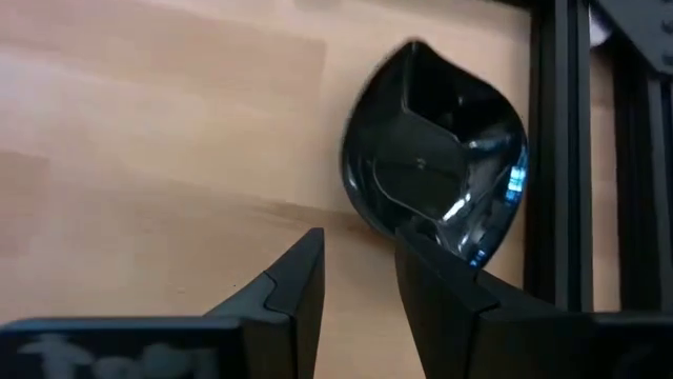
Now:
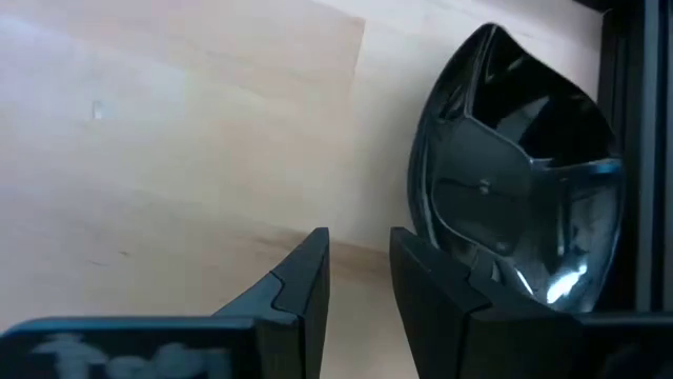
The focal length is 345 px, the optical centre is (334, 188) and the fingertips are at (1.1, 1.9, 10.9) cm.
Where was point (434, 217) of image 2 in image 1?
[378, 190]
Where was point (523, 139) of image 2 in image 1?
[452, 126]
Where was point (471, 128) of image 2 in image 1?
[407, 115]
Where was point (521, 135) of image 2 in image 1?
[450, 123]
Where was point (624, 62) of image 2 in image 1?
[538, 55]
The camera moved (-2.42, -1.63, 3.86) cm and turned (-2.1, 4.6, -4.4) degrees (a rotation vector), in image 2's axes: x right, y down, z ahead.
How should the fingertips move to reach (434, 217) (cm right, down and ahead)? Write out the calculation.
In image 1: (378, 190)
Lens distortion: small
Without the rotation = (378, 190) rotated by (2.1, -4.6, 4.4) degrees = (350, 180)
Disparity in x = 350 - 434 = -84 px
Pixels from centre = 350 - 334 = 16 px
Depth = (focal length · move right - pixels from centre · move ahead) / disparity = (345 · (-2.42) - 16 · 3.86) / (-84) = (-834.9 - 61.76) / (-84) = -896.66 / (-84) = 10.7 cm
Right of the camera = (x - centre x) · depth / focal length = (434 - 334) · 10.7 / 345 = 3.1 cm
Down from the camera = (y - centre y) · depth / focal length = (217 - 188) · 10.7 / 345 = 0.9 cm
From the fingertips = (right, down, depth) - fingertips = (3.1, 0.9, 10.7) - (1.1, 1.9, 10.9) = (2.0, -1.0, -0.2) cm
Would closing now pinch that exact spot? maybe
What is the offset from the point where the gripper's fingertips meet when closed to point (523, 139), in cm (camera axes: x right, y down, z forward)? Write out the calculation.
In image 1: (452, 126)
Lens distortion: small
Without the rotation = (452, 126) rotated by (2.1, -4.6, 4.4) degrees = (427, 123)
Disparity in x = 427 - 523 = -96 px
Pixels from centre = 427 - 334 = 93 px
Depth = (focal length · move right - pixels from centre · move ahead) / disparity = (345 · (-2.42) - 93 · 3.86) / (-96) = (-834.9 - 358.98) / (-96) = -1193.88 / (-96) = 12.4 cm
Right of the camera = (x - centre x) · depth / focal length = (523 - 334) · 12.4 / 345 = 6.8 cm
Down from the camera = (y - centre y) · depth / focal length = (139 - 188) · 12.4 / 345 = -1.8 cm
From the fingertips = (right, down, depth) - fingertips = (6.8, -1.8, 12.4) - (1.1, 1.9, 10.9) = (5.7, -3.7, 1.5) cm
Would closing now pinch that exact spot? no
